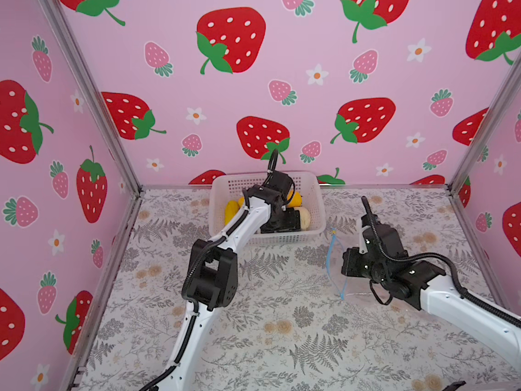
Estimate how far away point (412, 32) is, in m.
0.874
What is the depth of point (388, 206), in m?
1.190
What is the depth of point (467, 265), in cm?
103.5
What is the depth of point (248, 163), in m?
1.185
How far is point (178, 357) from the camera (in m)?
0.659
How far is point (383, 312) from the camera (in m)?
0.936
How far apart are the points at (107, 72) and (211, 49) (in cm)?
31.3
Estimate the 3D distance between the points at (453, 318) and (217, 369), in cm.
56.8
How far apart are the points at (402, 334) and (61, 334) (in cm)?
89.2
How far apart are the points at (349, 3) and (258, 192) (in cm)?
50.9
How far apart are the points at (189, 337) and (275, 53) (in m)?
0.751
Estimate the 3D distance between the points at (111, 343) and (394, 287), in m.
0.729
